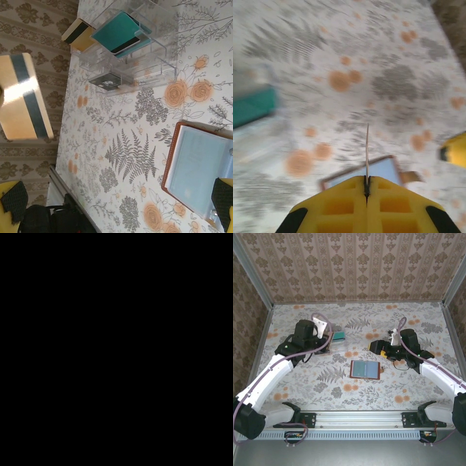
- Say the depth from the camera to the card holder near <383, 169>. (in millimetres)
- approximately 345 millimeters
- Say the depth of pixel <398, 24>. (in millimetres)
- approximately 533 millimeters
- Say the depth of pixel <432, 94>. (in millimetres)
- approximately 497 millimeters
